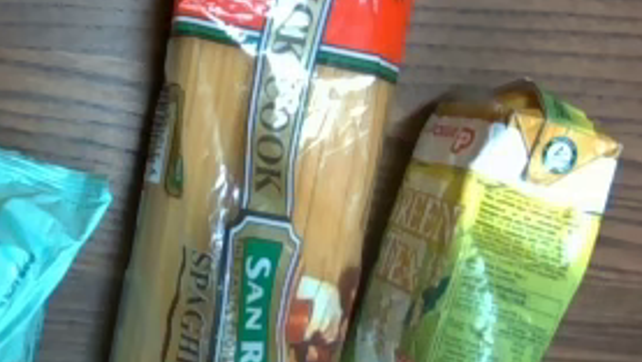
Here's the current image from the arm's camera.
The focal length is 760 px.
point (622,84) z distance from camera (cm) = 31.5
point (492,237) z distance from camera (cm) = 23.9
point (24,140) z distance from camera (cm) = 23.5
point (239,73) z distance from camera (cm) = 21.9
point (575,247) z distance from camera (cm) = 24.8
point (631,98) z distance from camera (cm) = 31.7
